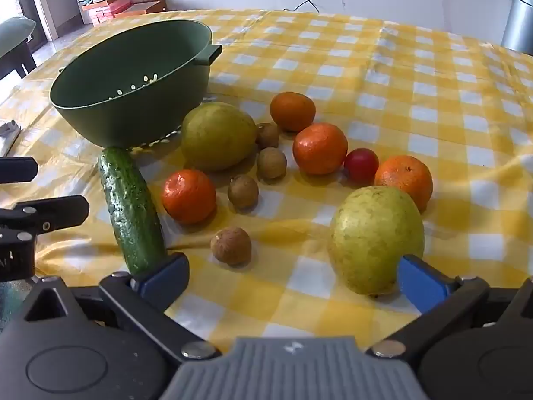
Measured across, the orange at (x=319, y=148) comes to 4.5 cm.
